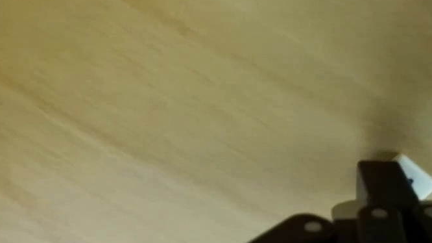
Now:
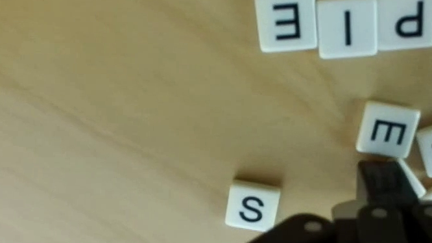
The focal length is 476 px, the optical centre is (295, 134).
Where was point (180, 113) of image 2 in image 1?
hidden
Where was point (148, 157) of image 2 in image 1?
out of view
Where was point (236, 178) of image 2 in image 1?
out of view
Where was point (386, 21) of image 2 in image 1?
out of view
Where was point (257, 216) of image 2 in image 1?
out of view
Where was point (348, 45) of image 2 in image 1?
out of view
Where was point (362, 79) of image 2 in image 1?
out of view
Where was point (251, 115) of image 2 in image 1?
out of view
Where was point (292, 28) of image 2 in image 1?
out of view
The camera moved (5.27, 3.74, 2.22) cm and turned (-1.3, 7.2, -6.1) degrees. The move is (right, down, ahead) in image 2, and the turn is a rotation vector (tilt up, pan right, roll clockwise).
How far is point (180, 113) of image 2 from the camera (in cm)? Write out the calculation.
In image 1: hidden, so can't triangulate
Depth by eye ≈ 16.7 cm
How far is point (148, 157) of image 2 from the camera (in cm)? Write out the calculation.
In image 1: out of view, so can't triangulate
Depth by eye ≈ 17.4 cm
